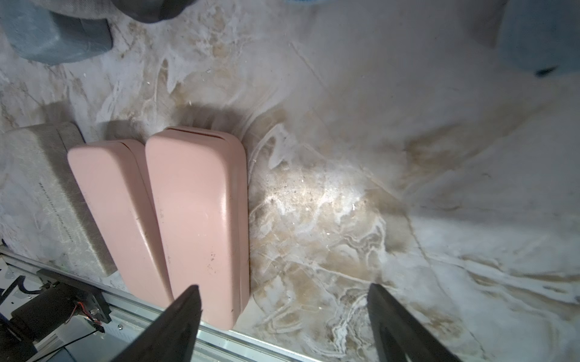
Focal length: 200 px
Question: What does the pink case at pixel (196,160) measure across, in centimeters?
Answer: 6.9 cm

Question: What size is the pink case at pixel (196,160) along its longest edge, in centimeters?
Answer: 16.2 cm

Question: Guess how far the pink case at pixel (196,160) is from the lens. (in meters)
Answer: 0.126 m

